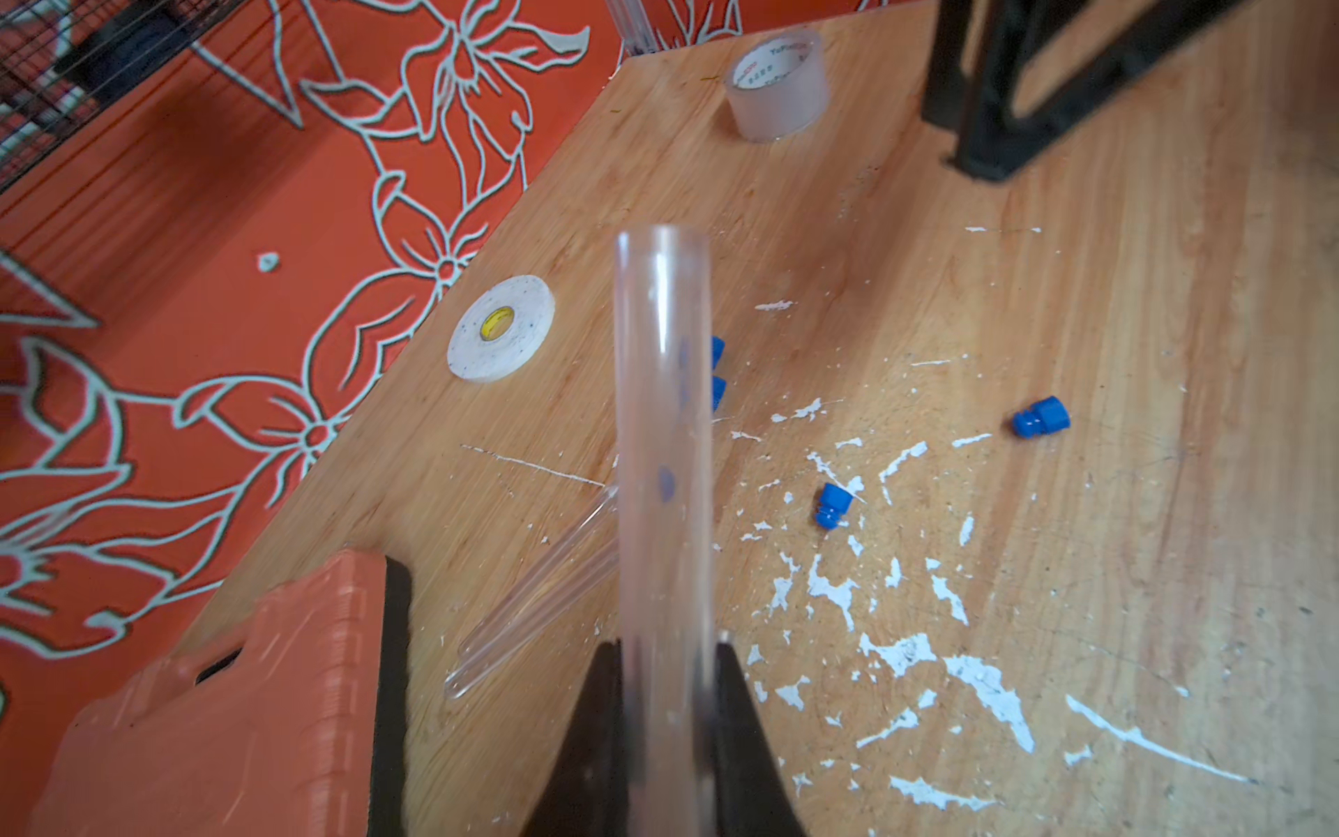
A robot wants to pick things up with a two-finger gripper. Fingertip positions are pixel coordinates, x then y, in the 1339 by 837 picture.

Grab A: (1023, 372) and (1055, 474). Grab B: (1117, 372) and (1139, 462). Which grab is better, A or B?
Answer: A

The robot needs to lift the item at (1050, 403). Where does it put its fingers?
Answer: [[1019, 389], [1060, 455]]

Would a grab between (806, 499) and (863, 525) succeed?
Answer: Yes

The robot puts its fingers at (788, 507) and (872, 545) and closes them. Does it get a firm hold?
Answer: Yes

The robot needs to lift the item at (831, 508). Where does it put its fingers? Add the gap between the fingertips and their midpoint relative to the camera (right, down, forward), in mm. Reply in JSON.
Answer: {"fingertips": [[804, 498], [865, 527]], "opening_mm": 35, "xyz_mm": [85, 55, 257]}

